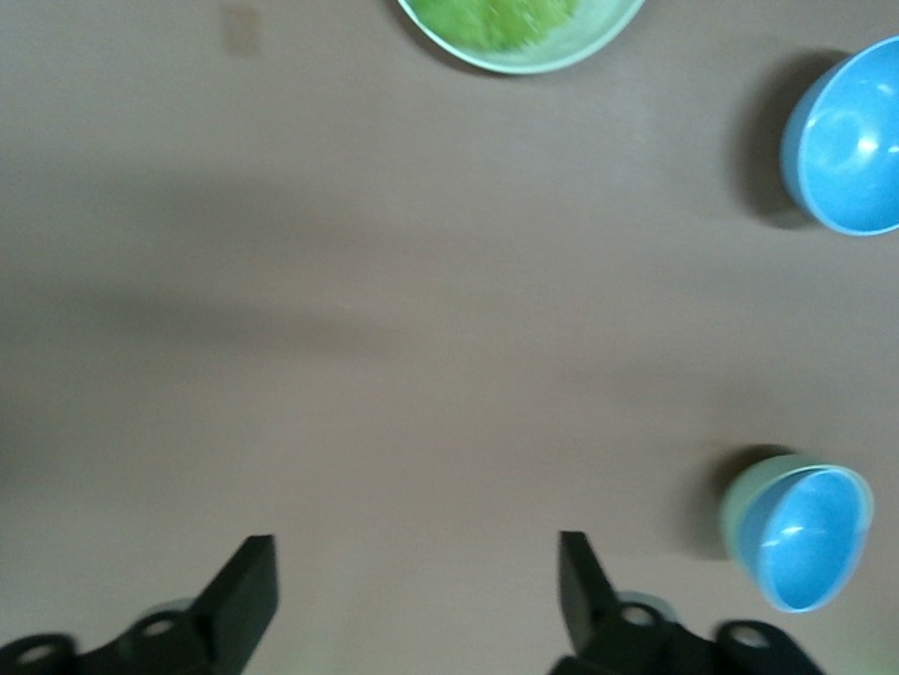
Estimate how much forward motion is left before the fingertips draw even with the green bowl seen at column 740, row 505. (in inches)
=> 12.7in
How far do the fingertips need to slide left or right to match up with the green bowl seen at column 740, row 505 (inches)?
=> 10.7in to the right
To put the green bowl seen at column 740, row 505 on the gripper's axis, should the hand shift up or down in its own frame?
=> down
